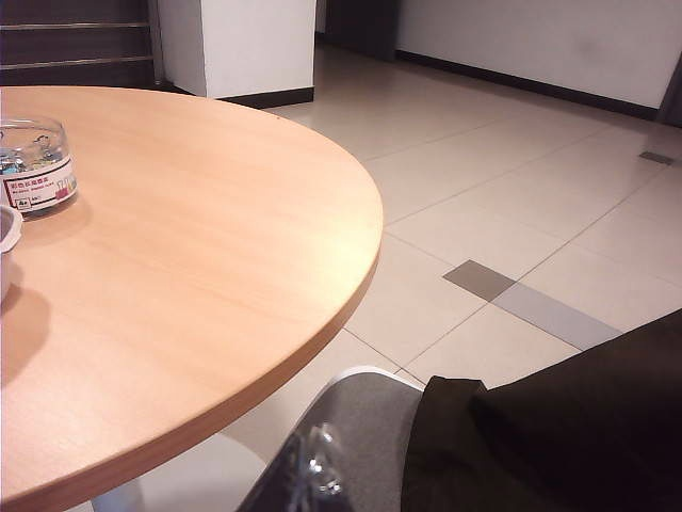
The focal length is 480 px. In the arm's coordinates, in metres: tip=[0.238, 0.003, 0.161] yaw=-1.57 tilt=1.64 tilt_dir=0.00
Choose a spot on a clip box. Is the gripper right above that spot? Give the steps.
Clip box: pixel (34, 164)
Spot straight below the gripper: below the image
Offset right in the image ≈ -0.268 m
Offset up in the image ≈ 0.339 m
Image right, in the arm's axes = (cos(yaw), sin(yaw)) = (cos(-1.57), sin(-1.57)) = (0.001, -1.000)
Image up, in the arm's axes = (-sin(yaw), cos(yaw)) = (1.000, 0.001)
Move = offset right × image right + offset up × image up = -0.268 × (0.001, -1.000) + 0.339 × (1.000, 0.001) = (0.339, 0.268) m
New position = tip + move = (0.238, 0.003) + (0.339, 0.268) = (0.577, 0.271) m
Length of the move = √(0.339² + 0.268²) = 0.432 m
Lined up (within 0.02 m)? 0.432 ≥ 0.02, so no
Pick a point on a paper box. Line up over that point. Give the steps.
Paper box: pixel (5, 251)
Spot straight below the gripper: below the image
Offset right in the image ≈ -0.206 m
Offset up in the image ≈ 0.198 m
Image right, in the arm's axes = (cos(yaw), sin(yaw)) = (cos(-1.57), sin(-1.57)) = (0.001, -1.000)
Image up, in the arm's axes = (-sin(yaw), cos(yaw)) = (1.000, 0.001)
Move = offset right × image right + offset up × image up = -0.206 × (0.001, -1.000) + 0.198 × (1.000, 0.001) = (0.198, 0.206) m
New position = tip + move = (0.238, 0.003) + (0.198, 0.206) = (0.436, 0.209) m
Length of the move = √(0.198² + 0.206²) = 0.286 m
Lined up before moving (within 0.02 m)? 0.286 ≥ 0.02, so no
